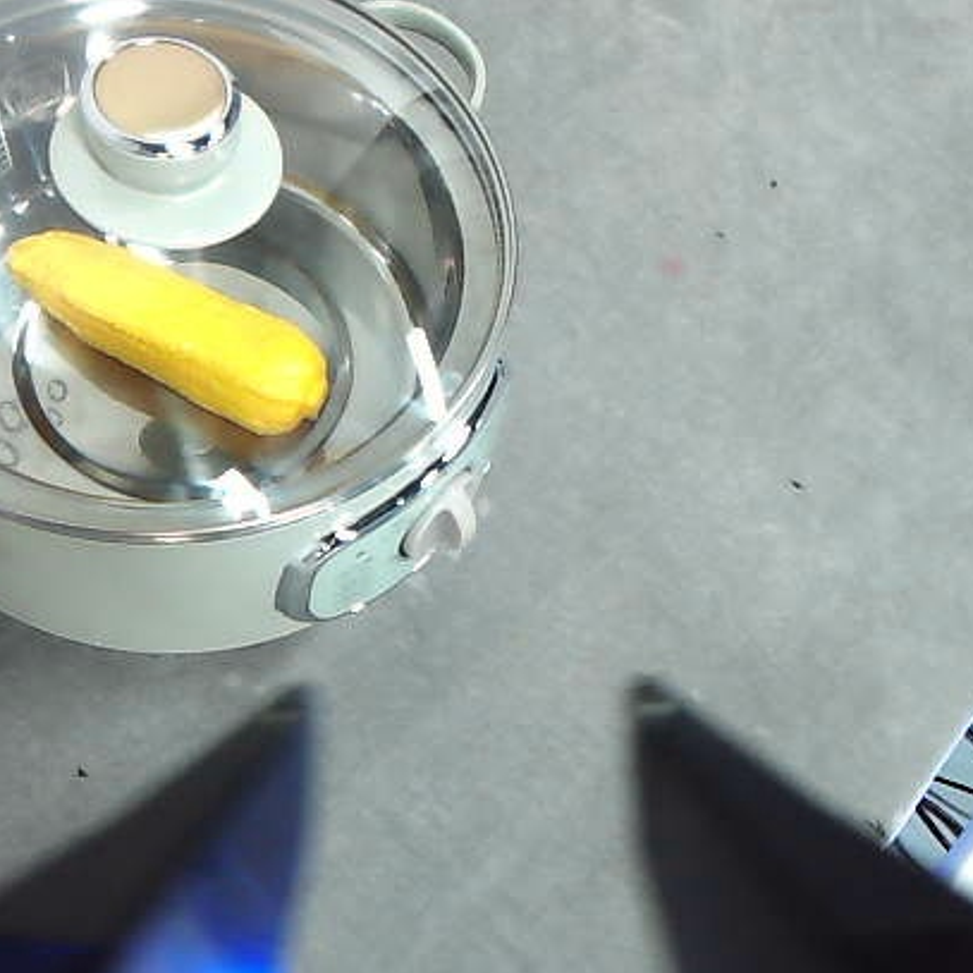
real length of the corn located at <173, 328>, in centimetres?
It's 13.7 cm long.
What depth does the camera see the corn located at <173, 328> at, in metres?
About 0.399 m from the camera.
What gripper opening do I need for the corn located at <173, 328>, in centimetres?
About 4.0 cm, judging by the image.
